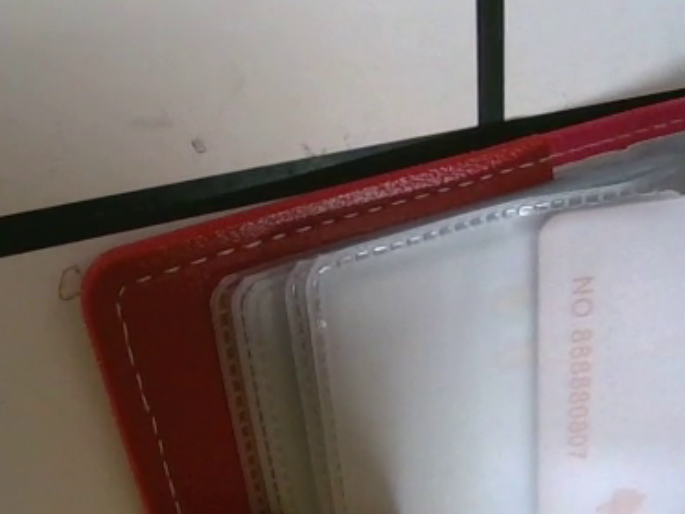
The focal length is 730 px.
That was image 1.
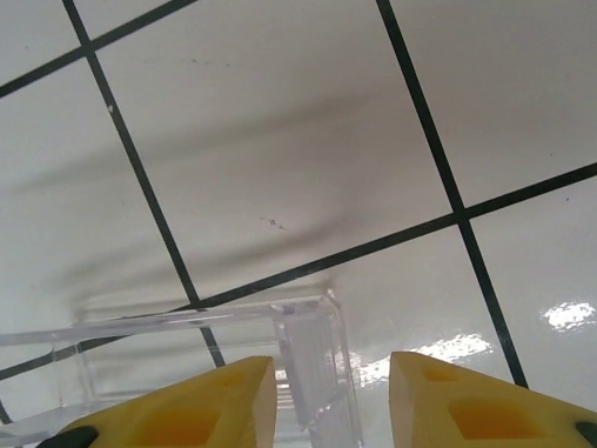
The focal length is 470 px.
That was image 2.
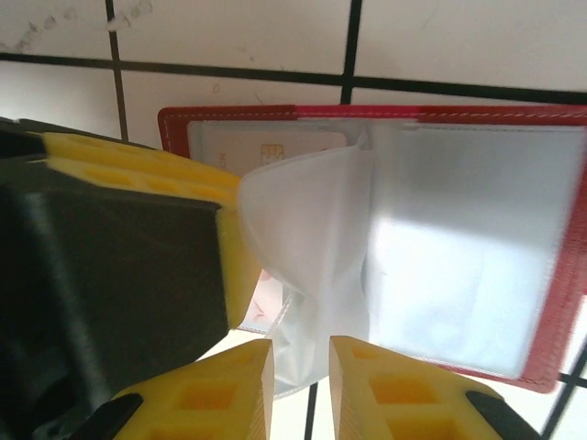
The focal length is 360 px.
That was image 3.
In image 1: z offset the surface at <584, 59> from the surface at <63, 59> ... 2.7 centimetres.
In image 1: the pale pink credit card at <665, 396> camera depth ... 9.4 centimetres.
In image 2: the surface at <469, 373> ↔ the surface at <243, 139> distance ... 10.9 centimetres.
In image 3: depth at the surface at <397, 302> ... 14.5 centimetres.
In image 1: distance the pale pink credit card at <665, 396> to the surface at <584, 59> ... 4.4 centimetres.
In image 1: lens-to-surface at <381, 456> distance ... 8.6 centimetres.
